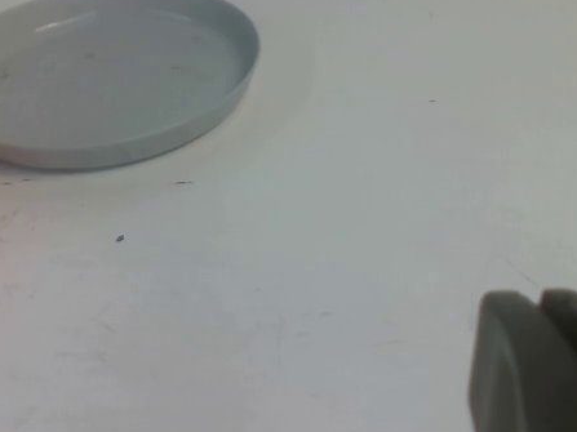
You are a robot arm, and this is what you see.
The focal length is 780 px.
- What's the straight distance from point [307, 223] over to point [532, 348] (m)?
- That's roughly 0.250 meters.
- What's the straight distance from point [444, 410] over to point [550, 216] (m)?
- That's roughly 0.119 meters.
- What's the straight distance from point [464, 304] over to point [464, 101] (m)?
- That's roughly 0.151 meters.
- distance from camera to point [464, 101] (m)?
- Maybe 0.422 meters.
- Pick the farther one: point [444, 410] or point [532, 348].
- Point [444, 410] is farther.
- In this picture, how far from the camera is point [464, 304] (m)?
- Around 0.308 meters.
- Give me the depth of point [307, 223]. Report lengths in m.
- It's 0.347 meters away.
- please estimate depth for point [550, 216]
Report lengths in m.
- Roughly 0.348 meters.
